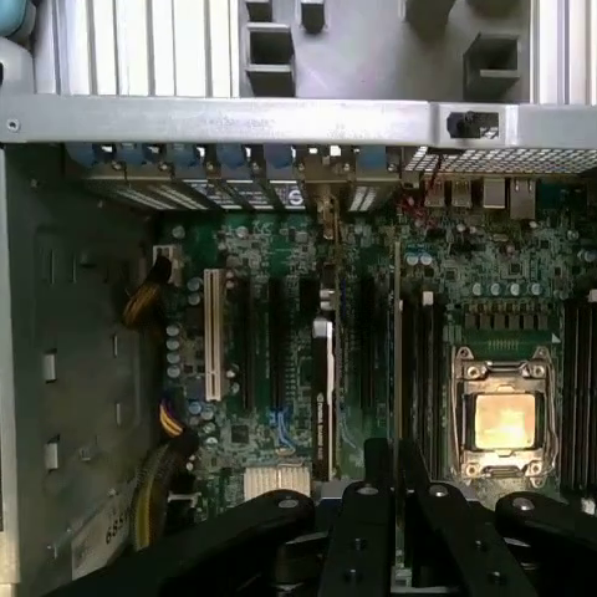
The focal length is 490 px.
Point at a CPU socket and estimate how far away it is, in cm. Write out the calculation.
Location: (503, 403)
Edges: (504, 361), (504, 476)
Apparent span = 476 − 361 = 115 px
Real span ≈ 8.2 cm
Distance = focal length × real span / apparent span = 490 × 8.2 / 115 = 34.9 cm
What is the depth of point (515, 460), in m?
0.342
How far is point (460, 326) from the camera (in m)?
0.340
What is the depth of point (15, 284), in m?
0.184
